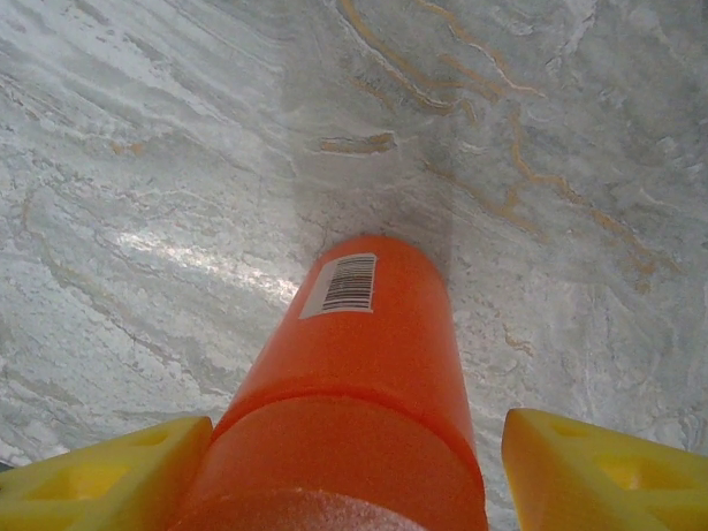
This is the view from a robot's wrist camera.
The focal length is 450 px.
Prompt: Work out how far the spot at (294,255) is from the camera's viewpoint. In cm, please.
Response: 16.2 cm or so.

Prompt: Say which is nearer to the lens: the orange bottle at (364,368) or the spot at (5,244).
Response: The orange bottle at (364,368) is closer.

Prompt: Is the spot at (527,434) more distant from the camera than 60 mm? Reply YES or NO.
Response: YES

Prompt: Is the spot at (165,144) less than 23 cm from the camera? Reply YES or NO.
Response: YES

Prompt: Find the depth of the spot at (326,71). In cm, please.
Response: About 14.0 cm.

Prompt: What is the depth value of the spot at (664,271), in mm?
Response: 148 mm from the camera.

